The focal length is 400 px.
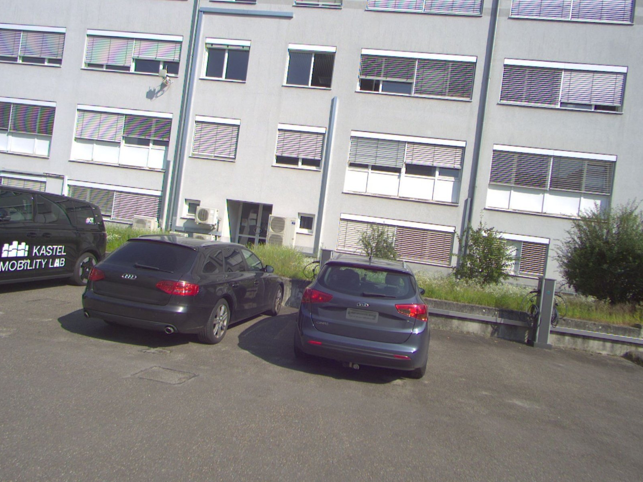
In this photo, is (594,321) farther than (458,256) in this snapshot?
No

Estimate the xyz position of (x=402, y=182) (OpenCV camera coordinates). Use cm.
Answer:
(309, -214, 1509)

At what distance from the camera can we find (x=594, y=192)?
46.6ft

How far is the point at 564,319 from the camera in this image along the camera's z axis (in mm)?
8946

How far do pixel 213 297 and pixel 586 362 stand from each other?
281 inches

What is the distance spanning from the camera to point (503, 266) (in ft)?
39.4

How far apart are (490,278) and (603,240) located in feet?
10.2

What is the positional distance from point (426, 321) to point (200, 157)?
13.5m

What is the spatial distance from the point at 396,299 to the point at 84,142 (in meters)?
16.9

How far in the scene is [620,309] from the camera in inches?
367

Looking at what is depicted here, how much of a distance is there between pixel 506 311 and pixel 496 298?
0.62 m

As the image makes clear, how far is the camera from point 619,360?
833 cm

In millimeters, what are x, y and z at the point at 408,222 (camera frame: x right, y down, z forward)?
(3238, -662, 14871)

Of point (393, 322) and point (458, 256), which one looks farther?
point (458, 256)

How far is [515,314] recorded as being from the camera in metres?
9.09

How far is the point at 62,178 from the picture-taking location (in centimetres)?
1660

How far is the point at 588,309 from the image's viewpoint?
9370 millimetres

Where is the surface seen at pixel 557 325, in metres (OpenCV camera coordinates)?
(5.36, 1.85, 8.99)

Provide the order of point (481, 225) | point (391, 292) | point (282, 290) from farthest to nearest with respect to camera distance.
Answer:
1. point (481, 225)
2. point (282, 290)
3. point (391, 292)

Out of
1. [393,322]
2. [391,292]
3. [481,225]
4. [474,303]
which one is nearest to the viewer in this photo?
[393,322]

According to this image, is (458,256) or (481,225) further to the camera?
(481,225)

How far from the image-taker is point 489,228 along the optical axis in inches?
571

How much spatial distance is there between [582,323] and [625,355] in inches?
42.7
